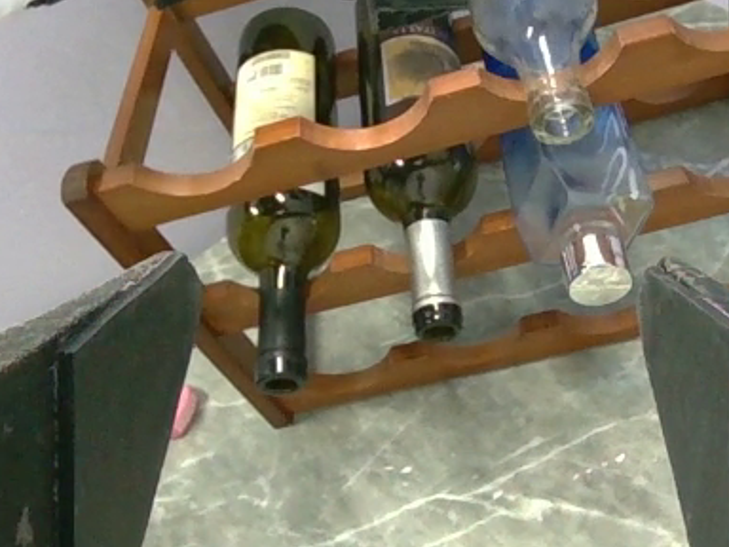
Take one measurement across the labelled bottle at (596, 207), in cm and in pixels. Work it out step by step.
Physical span ≈ 7.5 cm
Edge pixels: (517, 229), (649, 194)
Apparent span = √((649 - 517)² + (229 - 194)²) = 137 px
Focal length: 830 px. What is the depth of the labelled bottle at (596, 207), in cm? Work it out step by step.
Depth = focal length · physical span / apparent span = 830 · 7.5 / 137 = 45.4 cm
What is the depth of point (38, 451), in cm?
9.4
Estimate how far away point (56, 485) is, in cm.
9.7
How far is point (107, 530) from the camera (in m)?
0.111
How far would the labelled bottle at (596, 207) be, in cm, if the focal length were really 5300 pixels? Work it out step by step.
Depth = focal length · physical span / apparent span = 5300 · 7.5 / 137 = 290.1 cm
